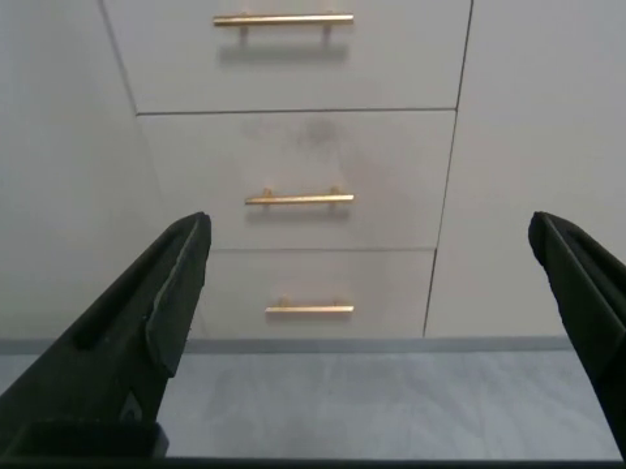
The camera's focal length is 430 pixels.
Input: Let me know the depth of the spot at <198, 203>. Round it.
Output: 26 inches.
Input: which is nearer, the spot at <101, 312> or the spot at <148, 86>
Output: The spot at <101, 312>.
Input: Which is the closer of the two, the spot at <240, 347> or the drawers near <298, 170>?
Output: The drawers near <298, 170> is nearer.
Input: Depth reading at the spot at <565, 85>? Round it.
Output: About 20 inches.
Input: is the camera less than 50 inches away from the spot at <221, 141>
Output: Yes
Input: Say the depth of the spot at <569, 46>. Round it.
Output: Depth: 19 inches.
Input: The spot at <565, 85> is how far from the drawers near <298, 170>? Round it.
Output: Looks like 14 inches.
